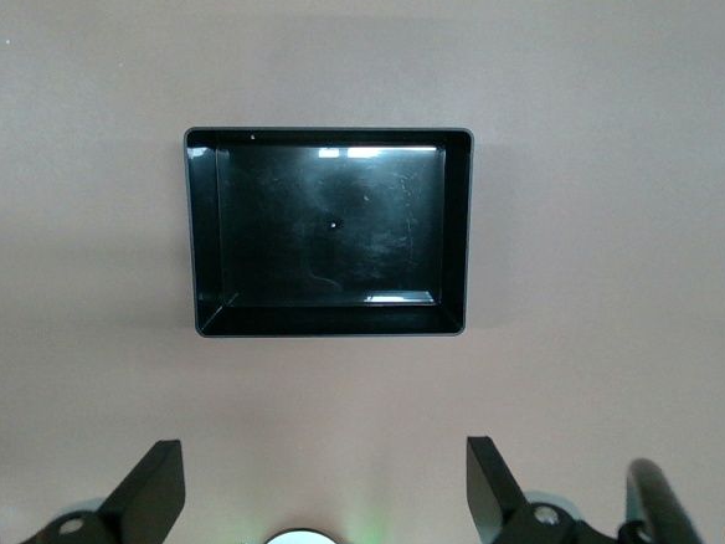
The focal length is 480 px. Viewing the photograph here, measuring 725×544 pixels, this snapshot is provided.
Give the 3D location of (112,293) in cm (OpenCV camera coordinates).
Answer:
(-35.0, 3.0, 66.4)

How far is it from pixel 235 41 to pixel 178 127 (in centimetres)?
13.2

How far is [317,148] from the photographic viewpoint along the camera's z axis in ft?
2.075

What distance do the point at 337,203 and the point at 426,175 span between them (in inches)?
4.93

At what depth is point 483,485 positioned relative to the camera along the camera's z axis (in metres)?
0.127

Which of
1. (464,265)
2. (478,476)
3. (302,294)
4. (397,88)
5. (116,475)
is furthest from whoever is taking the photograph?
(116,475)

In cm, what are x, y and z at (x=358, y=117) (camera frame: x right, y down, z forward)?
(-0.6, -20.2, 62.7)

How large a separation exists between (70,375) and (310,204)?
429 mm

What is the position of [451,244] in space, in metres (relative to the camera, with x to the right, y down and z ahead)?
(0.115, -0.036, 0.624)

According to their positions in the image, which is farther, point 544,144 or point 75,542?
point 544,144

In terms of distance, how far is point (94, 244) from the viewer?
64.9 cm

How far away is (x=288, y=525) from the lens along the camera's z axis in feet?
2.447

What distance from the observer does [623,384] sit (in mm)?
715

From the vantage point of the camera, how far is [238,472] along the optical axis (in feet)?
2.379

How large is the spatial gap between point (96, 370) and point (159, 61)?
437 millimetres

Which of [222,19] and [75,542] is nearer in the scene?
[75,542]

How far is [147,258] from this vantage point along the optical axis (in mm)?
656

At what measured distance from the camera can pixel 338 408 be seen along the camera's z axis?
2.326 ft

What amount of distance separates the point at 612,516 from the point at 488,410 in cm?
28.0

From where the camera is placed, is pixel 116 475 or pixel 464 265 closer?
pixel 464 265

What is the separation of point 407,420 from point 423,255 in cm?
25.0

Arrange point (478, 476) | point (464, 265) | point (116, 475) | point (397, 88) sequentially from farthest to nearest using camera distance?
point (116, 475) → point (397, 88) → point (464, 265) → point (478, 476)

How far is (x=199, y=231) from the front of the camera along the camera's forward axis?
1.883ft
